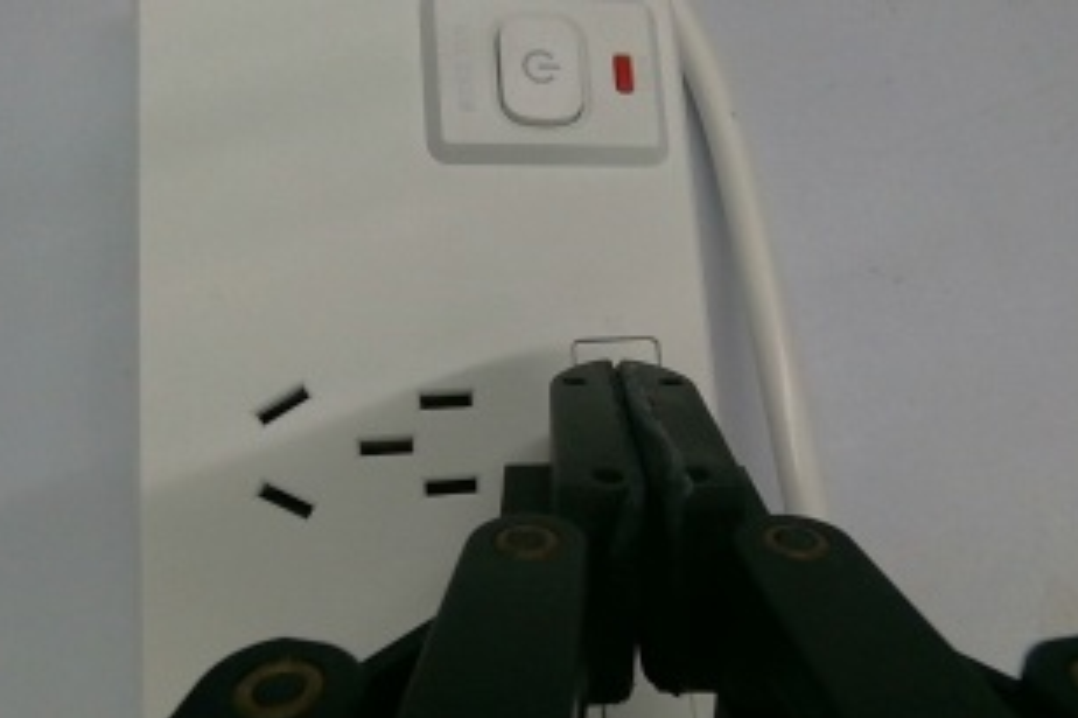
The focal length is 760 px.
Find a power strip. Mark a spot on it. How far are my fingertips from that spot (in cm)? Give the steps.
Where the fingertips would meet: pixel (631, 434), depth ≈ 11.2 cm
Power strip: pixel (421, 218), depth ≈ 11.6 cm
Forward = object depth - fingertip depth = 11.6 - 11.2 = 0.4 cm
Right of the fingertips ≈ -3.2 cm
Down from the fingertips ≈ -3.3 cm
Total distance = sqrt(forward^2 + right^2 + down^2) = sqrt(0.4^2 + (-3.2)^2 + (-3.3)^2) = 4.6 cm
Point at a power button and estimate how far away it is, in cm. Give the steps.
Pixel: (540, 57)
Edge pixels: (498, 71), (582, 71)
Apparent size = 582 - 498 = 84 px
True size ≈ 1.4 cm
Distance = focal length * true size / apparent size = 760 * 1.4 / 84 = 12.7 cm
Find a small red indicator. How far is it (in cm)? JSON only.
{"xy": [621, 61], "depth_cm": 12.4}
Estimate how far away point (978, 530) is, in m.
0.152
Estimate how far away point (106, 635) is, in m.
0.123
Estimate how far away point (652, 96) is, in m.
0.125
